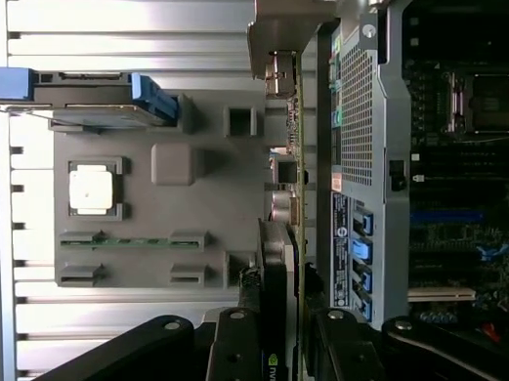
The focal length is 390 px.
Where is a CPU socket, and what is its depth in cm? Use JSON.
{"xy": [489, 97], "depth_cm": 39.5}
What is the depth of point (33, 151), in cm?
40.5
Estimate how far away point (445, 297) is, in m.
0.389
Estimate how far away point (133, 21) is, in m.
0.403
